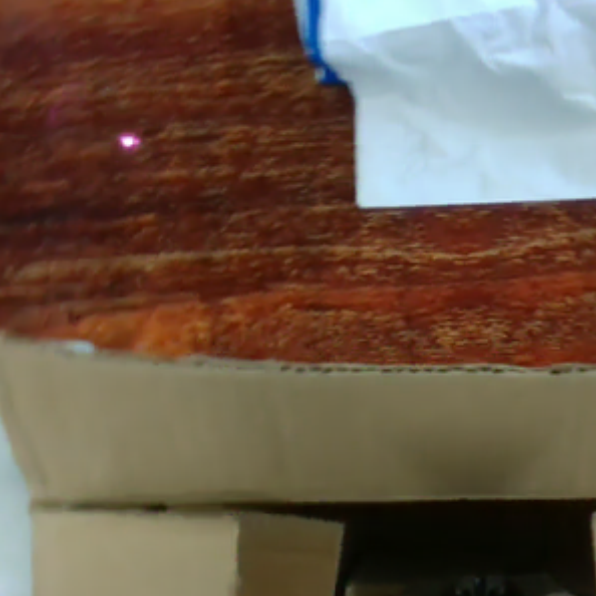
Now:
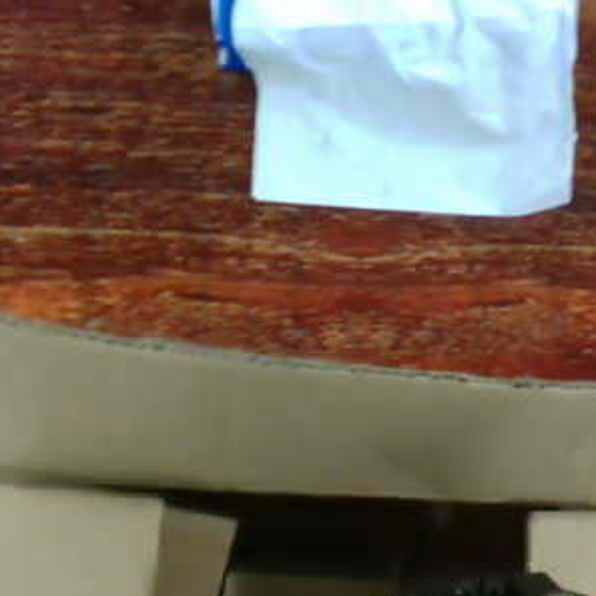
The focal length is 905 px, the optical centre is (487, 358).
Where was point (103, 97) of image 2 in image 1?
[213, 124]
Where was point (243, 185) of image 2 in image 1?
[349, 194]
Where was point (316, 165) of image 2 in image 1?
[416, 166]
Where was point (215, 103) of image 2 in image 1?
[317, 118]
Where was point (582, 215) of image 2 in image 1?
out of view
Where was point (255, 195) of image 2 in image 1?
[360, 203]
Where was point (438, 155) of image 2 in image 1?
[537, 142]
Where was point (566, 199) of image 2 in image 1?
out of view
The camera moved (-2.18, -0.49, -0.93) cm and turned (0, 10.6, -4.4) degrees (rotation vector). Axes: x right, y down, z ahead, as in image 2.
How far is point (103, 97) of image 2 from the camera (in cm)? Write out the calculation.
Match in image 1: (213, 124)
Lens distortion: small
Corrected for the turn = (213, 124) rotated by (0, -10.6, 4.4) degrees = (38, 78)
Disparity in x = 38 − 103 = -65 px
Pixels from centre = 38 − 487 = -449 px
Depth = (focal length × move right − pixels from centre × move ahead) / disparity = (905 × (-2.18) − (-449) × (-0.93)) / (-65) = (-1972.9 − 417.57) / (-65) = -2390.47 / (-65) = 36.8 cm
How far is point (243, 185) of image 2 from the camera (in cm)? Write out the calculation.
Match in image 1: (349, 194)
Lens distortion: small
Corrected for the turn = (349, 194) rotated by (0, -10.6, 4.4) degrees = (185, 169)
Disparity in x = 185 − 243 = -58 px
Pixels from centre = 185 − 487 = -302 px
Depth = (focal length × move right − pixels from centre × move ahead) / disparity = (905 × (-2.18) − (-302) × (-0.93)) / (-58) = (-1972.9 − 280.86) / (-58) = -2253.76 / (-58) = 38.9 cm
